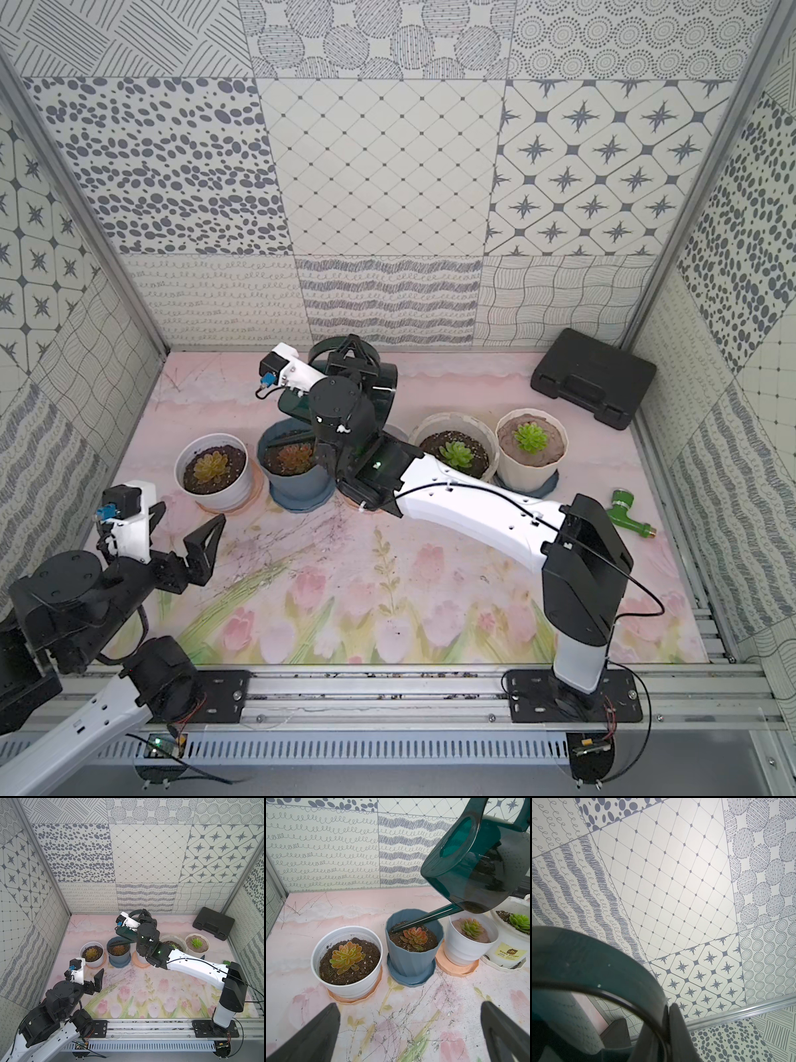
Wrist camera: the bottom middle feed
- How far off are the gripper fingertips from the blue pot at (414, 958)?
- Looks like 8.3 in.
